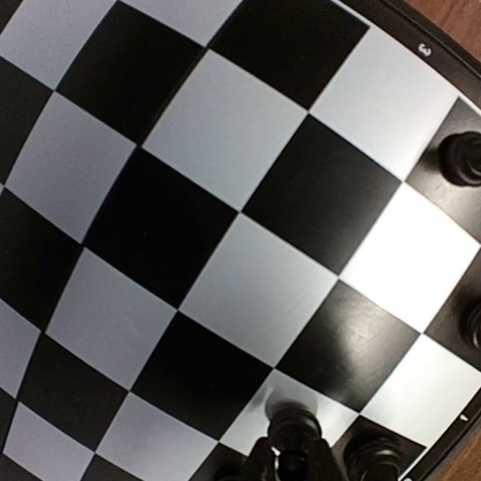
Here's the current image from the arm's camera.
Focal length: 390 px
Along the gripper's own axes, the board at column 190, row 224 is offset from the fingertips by 27 millimeters to the left, 53 millimeters up and 29 millimeters forward.
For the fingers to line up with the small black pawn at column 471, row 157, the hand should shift 47 millimeters to the right.
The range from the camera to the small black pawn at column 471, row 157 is 93 millimeters.
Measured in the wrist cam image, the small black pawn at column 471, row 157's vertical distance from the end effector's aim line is 72 millimeters up.
